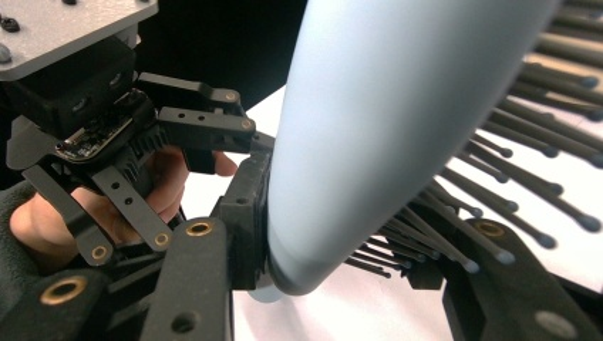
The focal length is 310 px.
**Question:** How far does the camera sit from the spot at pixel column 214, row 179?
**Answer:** Approximately 39.5 centimeters.

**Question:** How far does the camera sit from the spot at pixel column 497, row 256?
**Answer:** Approximately 6.1 centimeters.

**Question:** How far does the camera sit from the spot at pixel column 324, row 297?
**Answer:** Approximately 23.9 centimeters.

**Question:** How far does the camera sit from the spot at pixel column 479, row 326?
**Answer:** Approximately 5.9 centimeters.

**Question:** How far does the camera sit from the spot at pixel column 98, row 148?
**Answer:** Approximately 13.4 centimeters.

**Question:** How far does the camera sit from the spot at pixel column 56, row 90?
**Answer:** Approximately 12.7 centimeters.

